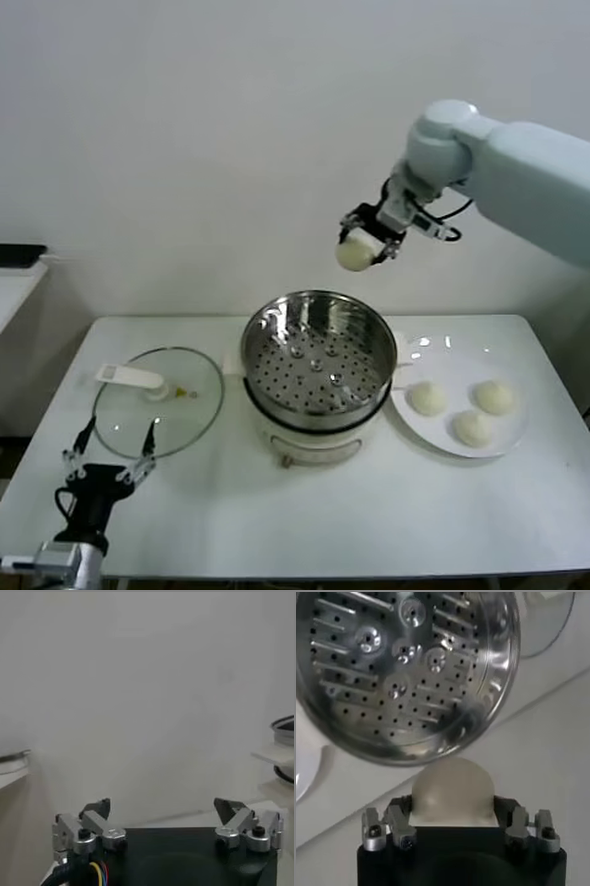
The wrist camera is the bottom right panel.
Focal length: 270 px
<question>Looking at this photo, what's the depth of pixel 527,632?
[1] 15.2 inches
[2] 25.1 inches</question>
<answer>2</answer>
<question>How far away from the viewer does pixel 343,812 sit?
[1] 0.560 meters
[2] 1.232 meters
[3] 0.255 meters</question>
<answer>1</answer>
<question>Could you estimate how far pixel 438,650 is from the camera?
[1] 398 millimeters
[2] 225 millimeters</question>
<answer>1</answer>
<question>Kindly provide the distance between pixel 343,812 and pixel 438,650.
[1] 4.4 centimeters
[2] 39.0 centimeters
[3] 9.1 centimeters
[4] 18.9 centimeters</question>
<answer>2</answer>
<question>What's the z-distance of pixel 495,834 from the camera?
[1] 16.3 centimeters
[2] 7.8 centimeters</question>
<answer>1</answer>
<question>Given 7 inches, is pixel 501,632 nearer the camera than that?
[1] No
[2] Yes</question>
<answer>1</answer>
